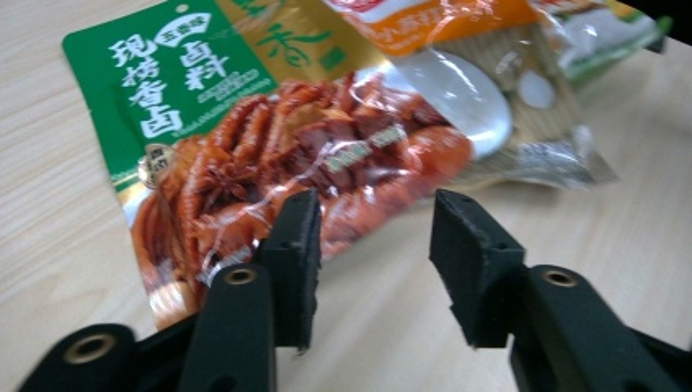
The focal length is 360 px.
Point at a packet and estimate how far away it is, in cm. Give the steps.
Pixel: (243, 116)
Edges: (114, 181), (392, 87)
Size in pixels = √((392 - 114)² + (181 - 87)²) = 293 px
Physical size ≈ 15.5 cm
Distance = focal length · physical size / size in pixels = 360 · 15.5 / 293 = 19.0 cm
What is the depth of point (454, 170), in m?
0.167
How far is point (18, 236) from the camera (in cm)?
16.8
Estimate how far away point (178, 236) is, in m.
0.167
